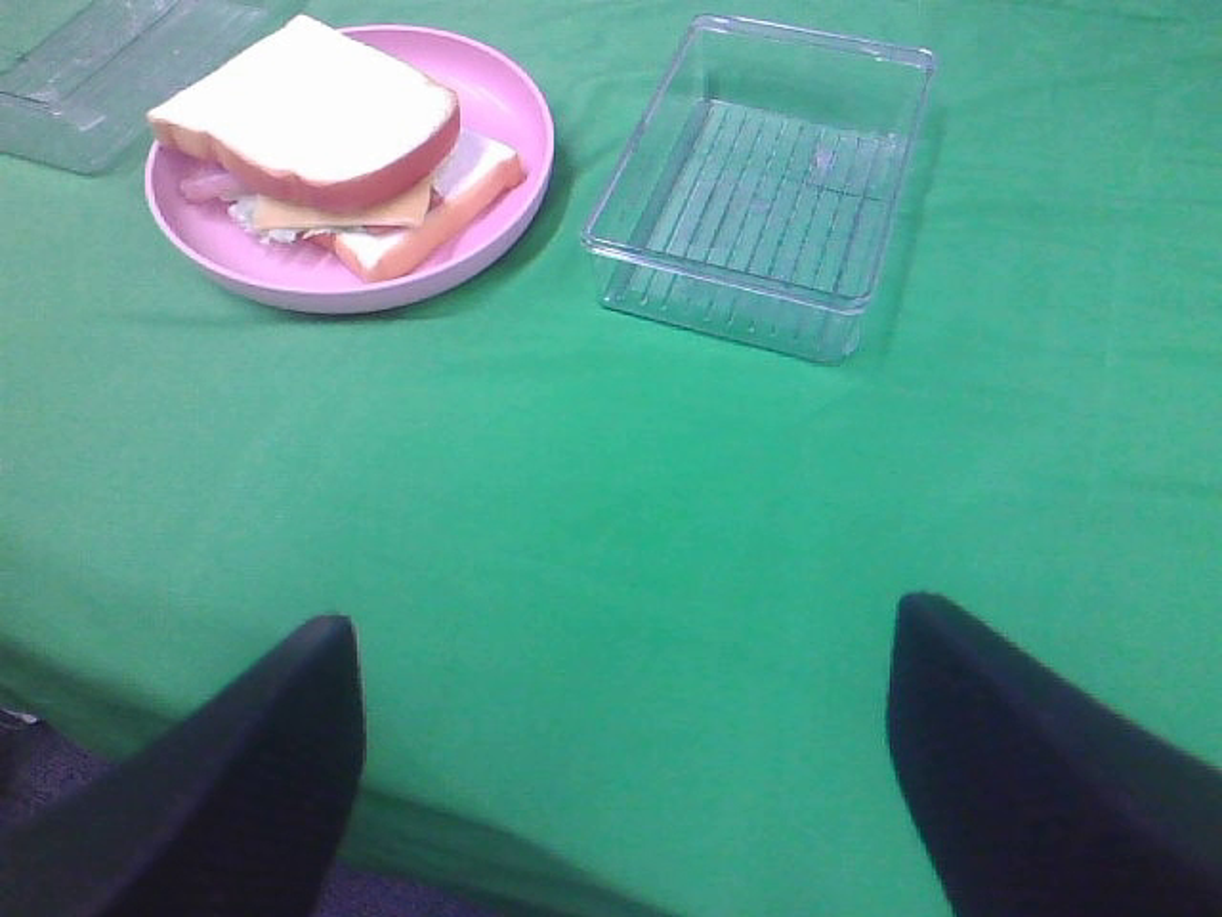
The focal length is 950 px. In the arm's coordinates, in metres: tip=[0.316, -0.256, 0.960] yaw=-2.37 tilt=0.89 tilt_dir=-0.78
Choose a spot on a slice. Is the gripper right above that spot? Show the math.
Slice: pixel (319, 119)
Where the gripper would land: (614, 865)
Error right in the image ≈ -0.142 m
Error up in the image ≈ 0.339 m
Image right, in the arm's axes = (cos(yaw), sin(yaw)) = (cos(-2.37), sin(-2.37)) = (-0.717, -0.697)
Image up, in the arm's axes = (-sin(yaw), cos(yaw)) = (0.697, -0.717)
Move = error right × image right + error up × image up = -0.142 × (-0.717, -0.697) + 0.339 × (0.697, -0.717) = (0.338, -0.144) m
Goal = tip + move = (0.316, -0.256) + (0.338, -0.144) = (0.654, -0.400) m
Length of the move = √(0.338² + (-0.144)²) = 0.367 m
Lined up (within 0.02 m)? 0.367 ≥ 0.02, so no
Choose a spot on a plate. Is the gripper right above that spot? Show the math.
Plate: pixel (302, 277)
Where the gripper would land: (614, 865)
Error right in the image ≈ -0.152 m
Error up in the image ≈ 0.270 m
Image right, in the arm's axes = (cos(yaw), sin(yaw)) = (cos(-2.37), sin(-2.37)) = (-0.717, -0.697)
Image up, in the arm's axes = (-sin(yaw), cos(yaw)) = (0.697, -0.717)
Move = error right × image right + error up × image up = -0.152 × (-0.717, -0.697) + 0.270 × (0.697, -0.717) = (0.297, -0.088) m
Goal = tip + move = (0.316, -0.256) + (0.297, -0.088) = (0.613, -0.344) m
Length of the move = √(0.297² + (-0.088)²) = 0.310 m
Lined up (within 0.02 m)? 0.310 ≥ 0.02, so no
